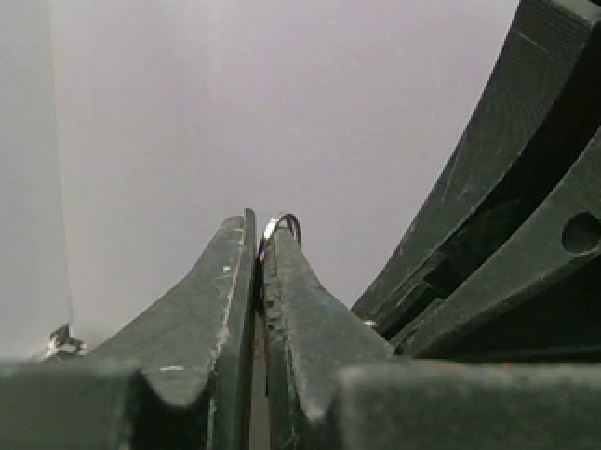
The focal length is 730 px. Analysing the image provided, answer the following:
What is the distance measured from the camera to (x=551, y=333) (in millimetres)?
188

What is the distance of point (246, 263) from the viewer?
12.0cm

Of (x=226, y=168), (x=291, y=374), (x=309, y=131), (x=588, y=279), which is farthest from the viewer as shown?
(x=226, y=168)

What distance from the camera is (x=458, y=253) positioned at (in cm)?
18.3

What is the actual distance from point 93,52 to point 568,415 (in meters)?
0.88

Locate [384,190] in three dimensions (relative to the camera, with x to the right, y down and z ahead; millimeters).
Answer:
(87, -37, 767)

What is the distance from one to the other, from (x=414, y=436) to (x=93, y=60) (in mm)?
881

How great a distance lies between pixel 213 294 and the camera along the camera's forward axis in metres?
0.10

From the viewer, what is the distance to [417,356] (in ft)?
0.57

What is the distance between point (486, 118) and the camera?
0.597 feet

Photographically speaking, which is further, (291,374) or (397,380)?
(291,374)

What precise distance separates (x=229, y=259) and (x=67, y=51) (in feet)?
2.69

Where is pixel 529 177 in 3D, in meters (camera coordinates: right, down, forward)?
(0.056, -0.012, 0.181)

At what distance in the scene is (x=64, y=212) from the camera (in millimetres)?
966

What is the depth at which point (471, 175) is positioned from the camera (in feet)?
0.59

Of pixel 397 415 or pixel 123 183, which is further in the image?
pixel 123 183

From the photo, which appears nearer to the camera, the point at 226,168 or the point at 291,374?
the point at 291,374

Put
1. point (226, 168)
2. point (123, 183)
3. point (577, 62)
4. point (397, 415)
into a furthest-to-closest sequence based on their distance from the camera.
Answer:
point (123, 183), point (226, 168), point (577, 62), point (397, 415)

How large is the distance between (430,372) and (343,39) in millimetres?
713

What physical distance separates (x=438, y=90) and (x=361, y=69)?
7.9 centimetres

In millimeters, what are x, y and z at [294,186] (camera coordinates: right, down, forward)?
(-7, -43, 805)

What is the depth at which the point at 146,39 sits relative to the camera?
812mm

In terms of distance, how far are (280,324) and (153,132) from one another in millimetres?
788
